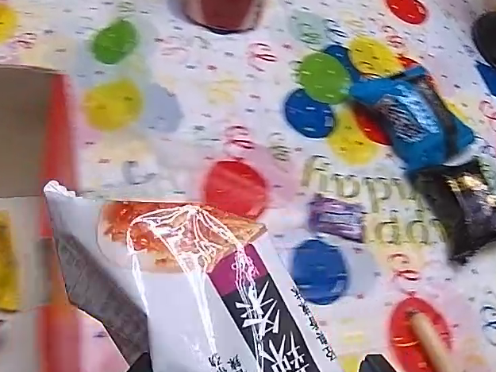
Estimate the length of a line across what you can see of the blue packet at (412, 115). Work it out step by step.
Physical size ≈ 7.6 cm
Edge pixels: (383, 78), (447, 160)
Size in the image = √((447 - 383)² + (160 - 78)²) = 104 px
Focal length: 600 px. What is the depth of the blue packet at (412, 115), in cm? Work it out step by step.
Depth = focal length · physical size / size in the image = 600 · 7.6 / 104 = 43.8 cm
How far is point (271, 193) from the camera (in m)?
0.385
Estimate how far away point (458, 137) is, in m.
0.415
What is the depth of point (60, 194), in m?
0.148
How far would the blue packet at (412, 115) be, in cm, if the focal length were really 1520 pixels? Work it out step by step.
Depth = focal length · physical size / size in the image = 1520 · 7.6 / 104 = 111.1 cm
